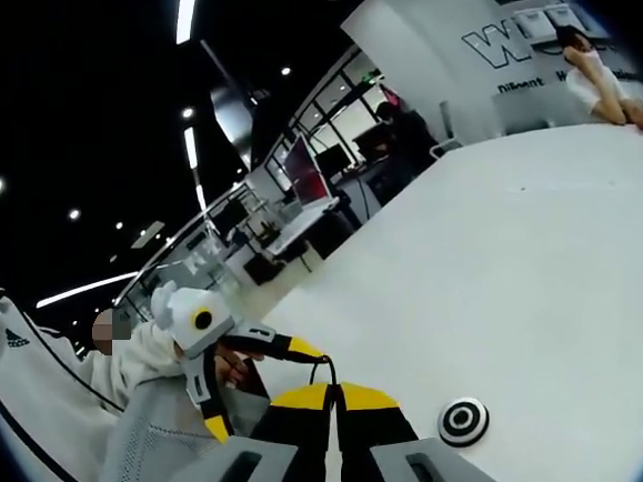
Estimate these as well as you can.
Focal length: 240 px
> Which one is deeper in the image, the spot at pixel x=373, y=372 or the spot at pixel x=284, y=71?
the spot at pixel x=284, y=71
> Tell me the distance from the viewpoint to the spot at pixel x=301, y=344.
25.2 cm
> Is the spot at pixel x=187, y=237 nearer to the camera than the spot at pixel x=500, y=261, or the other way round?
the spot at pixel x=500, y=261
